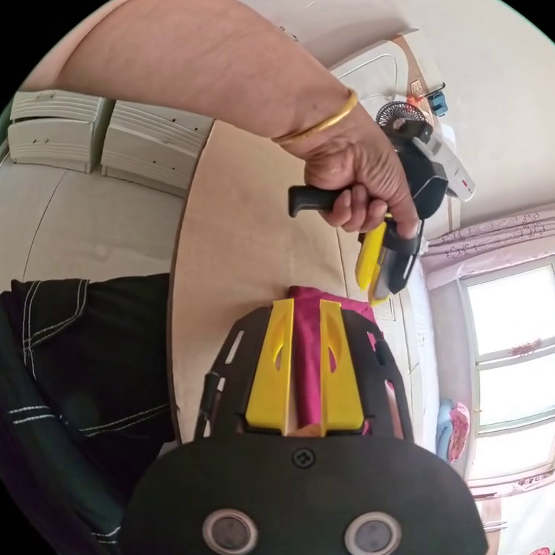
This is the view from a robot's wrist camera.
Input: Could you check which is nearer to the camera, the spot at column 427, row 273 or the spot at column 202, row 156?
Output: the spot at column 202, row 156
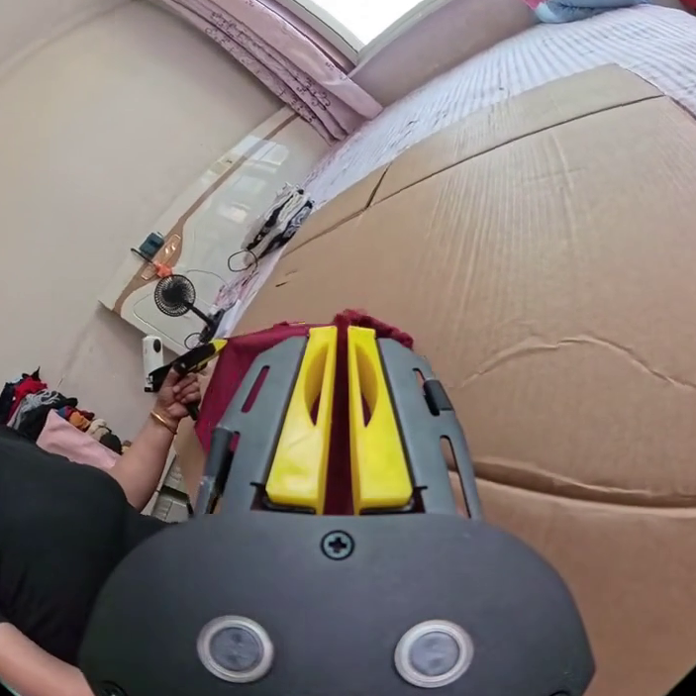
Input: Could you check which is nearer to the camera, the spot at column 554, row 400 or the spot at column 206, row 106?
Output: the spot at column 554, row 400
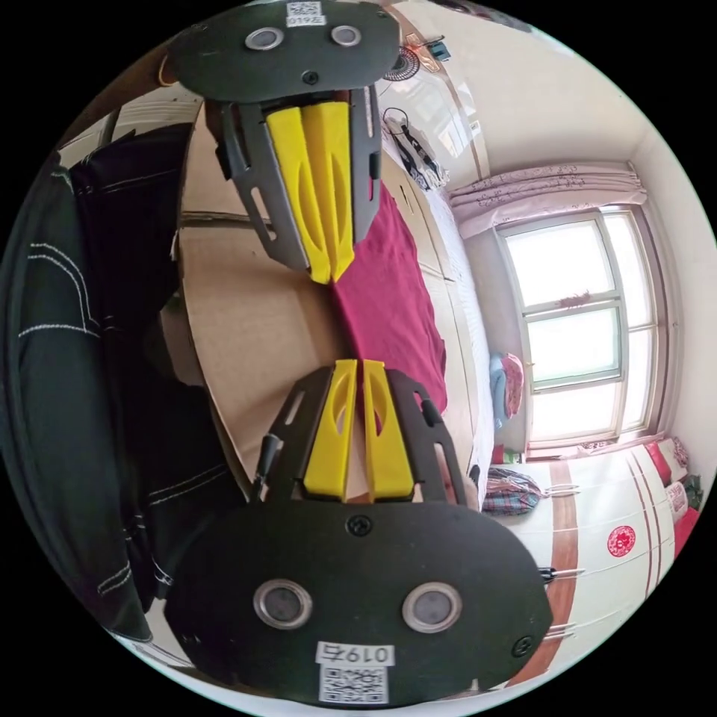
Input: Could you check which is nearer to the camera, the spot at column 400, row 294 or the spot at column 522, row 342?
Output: the spot at column 400, row 294
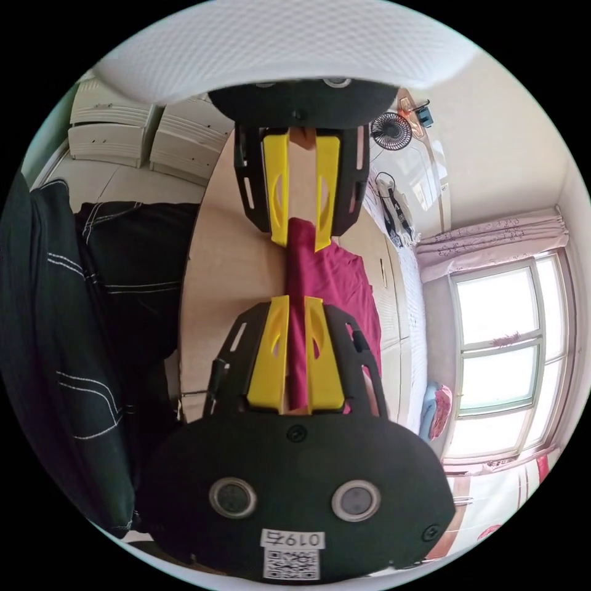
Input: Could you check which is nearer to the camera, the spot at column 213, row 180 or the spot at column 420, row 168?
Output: the spot at column 213, row 180
